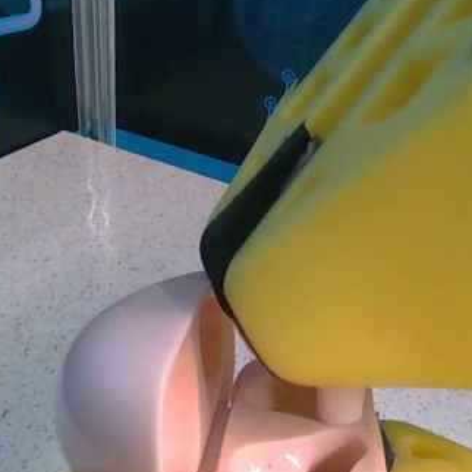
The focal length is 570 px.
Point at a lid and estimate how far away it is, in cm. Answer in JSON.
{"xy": [147, 378], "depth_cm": 5.4}
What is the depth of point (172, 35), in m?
0.726
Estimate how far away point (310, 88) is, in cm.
8.9
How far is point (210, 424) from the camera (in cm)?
6.9
